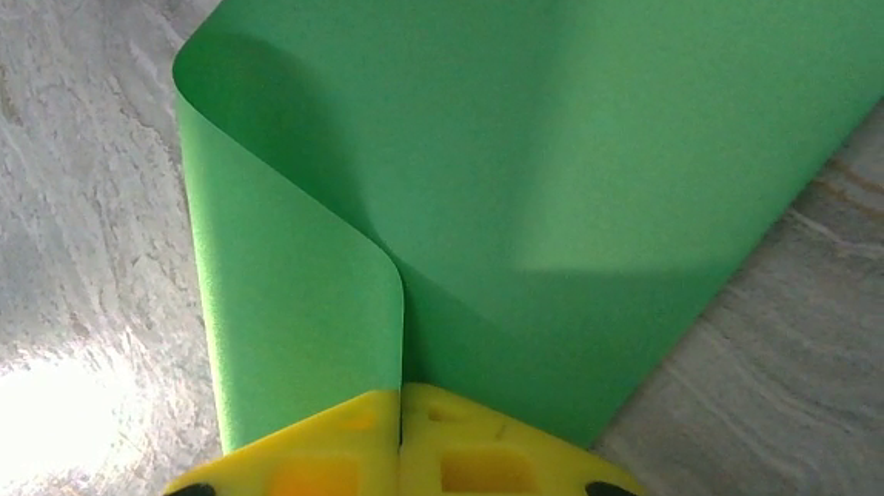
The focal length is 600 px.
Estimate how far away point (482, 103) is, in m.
0.09
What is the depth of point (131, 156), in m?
0.14
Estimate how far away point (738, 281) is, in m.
0.07
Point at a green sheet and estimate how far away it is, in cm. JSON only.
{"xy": [553, 57], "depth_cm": 8.2}
